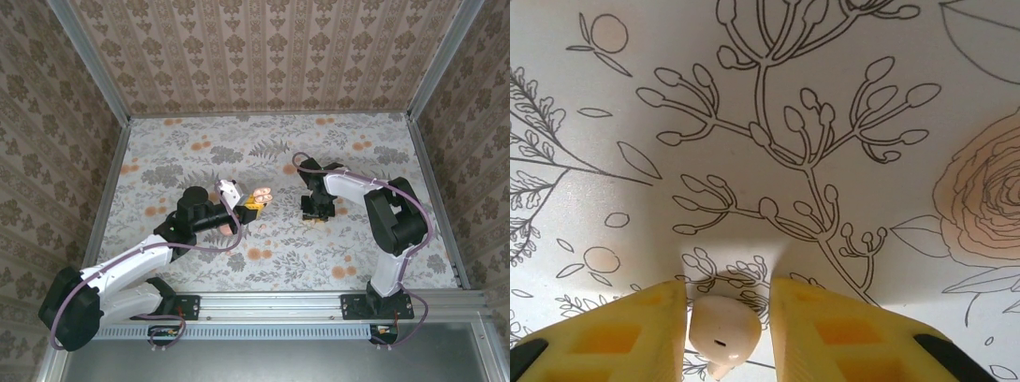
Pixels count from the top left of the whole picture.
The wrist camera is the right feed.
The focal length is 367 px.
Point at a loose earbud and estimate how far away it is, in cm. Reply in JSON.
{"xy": [723, 337], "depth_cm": 8.5}
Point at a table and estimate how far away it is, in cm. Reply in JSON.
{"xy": [702, 46], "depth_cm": 6.5}
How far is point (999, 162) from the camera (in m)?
0.072
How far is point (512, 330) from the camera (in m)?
0.106
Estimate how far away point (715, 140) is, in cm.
7.4
